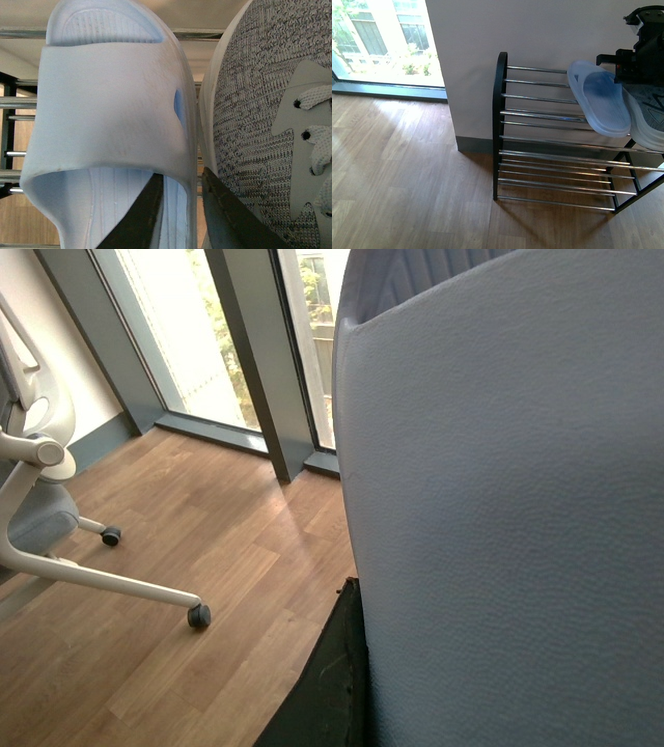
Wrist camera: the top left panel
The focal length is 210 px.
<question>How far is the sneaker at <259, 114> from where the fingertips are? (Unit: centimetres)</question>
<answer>Distance is 4.7cm.</answer>
